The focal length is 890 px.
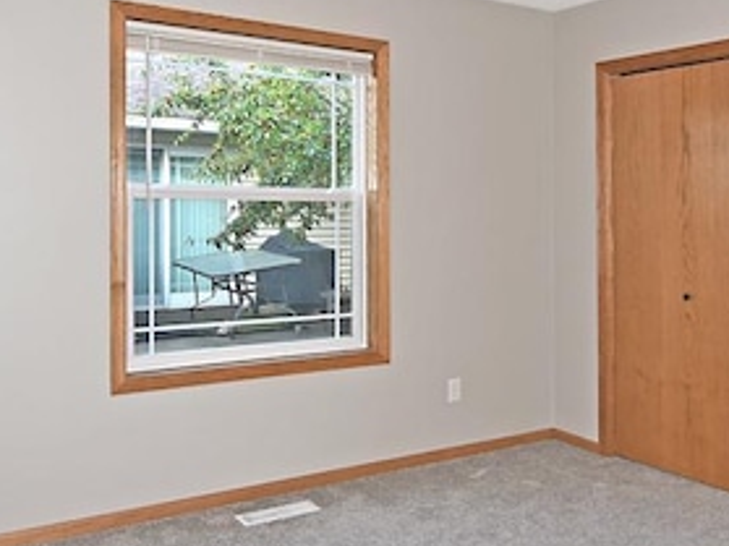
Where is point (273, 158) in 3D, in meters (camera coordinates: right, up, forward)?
(-0.42, 0.54, 4.20)

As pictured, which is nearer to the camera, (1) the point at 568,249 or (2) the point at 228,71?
(2) the point at 228,71

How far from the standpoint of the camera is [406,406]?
449 cm

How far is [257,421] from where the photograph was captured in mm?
4072

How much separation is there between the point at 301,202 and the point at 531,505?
1.75 m

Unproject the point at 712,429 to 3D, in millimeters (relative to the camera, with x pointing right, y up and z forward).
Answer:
(1636, -737, 4073)

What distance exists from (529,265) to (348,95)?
137 cm

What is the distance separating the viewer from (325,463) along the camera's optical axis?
14.0 feet

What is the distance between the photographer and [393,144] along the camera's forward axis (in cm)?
436

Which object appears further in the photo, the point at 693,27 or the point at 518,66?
the point at 518,66

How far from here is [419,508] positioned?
3890 millimetres

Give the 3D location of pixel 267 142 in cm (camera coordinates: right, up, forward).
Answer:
(-44, 62, 419)

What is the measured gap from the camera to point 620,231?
14.8 ft

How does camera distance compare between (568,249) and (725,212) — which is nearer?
(725,212)

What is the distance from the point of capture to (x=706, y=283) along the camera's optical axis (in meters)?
4.06

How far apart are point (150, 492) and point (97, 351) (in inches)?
25.0

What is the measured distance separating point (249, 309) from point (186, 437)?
672 mm

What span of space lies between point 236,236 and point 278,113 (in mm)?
613

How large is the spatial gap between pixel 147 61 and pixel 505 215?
200 cm

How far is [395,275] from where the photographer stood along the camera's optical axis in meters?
4.43

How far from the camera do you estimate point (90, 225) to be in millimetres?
3641
